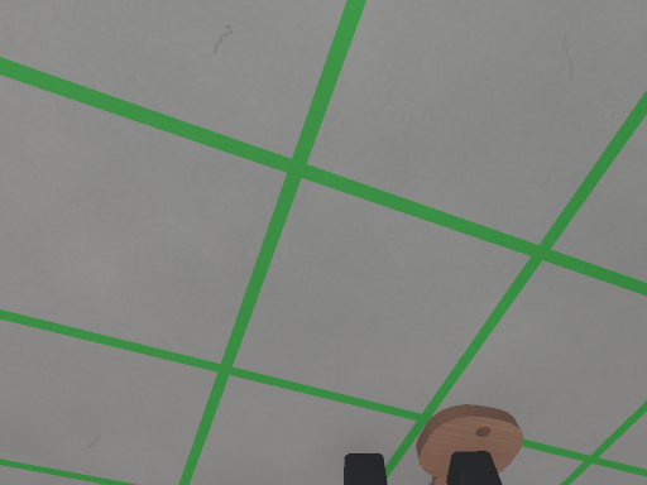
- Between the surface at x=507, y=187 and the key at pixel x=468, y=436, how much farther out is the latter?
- The key at pixel x=468, y=436 sits 1.2 inches further back.
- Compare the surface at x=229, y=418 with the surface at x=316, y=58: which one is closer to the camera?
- The surface at x=316, y=58 is closer to the camera.
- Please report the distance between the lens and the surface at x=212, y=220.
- Its depth is about 3.4 inches.
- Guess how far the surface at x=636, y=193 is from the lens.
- 3.3 inches from the camera.
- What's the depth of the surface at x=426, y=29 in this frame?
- 2.7 inches from the camera.
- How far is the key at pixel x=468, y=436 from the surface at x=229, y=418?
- Around 2.5 inches.
